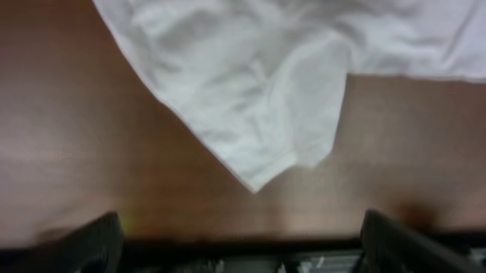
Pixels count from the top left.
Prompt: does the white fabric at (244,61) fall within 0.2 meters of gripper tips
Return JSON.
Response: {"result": true}

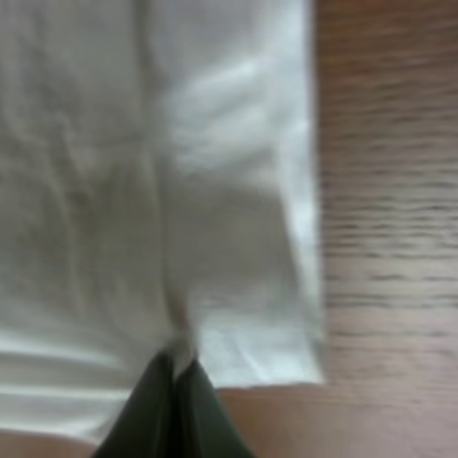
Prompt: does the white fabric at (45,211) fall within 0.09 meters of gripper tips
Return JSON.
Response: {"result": true}

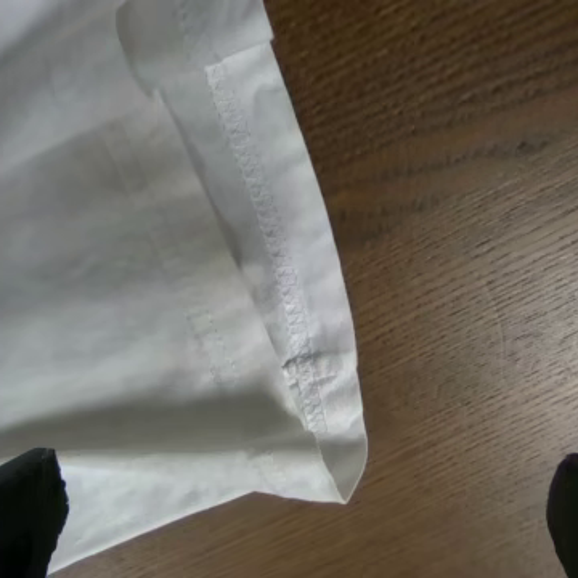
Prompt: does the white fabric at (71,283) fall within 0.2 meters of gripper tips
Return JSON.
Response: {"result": true}

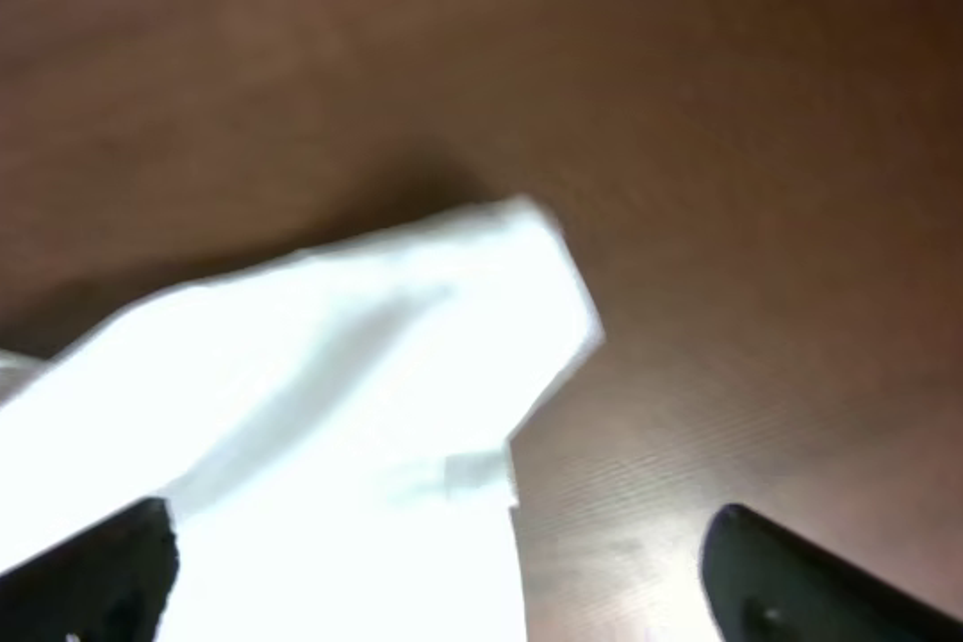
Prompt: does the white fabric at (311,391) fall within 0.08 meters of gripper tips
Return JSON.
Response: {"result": false}

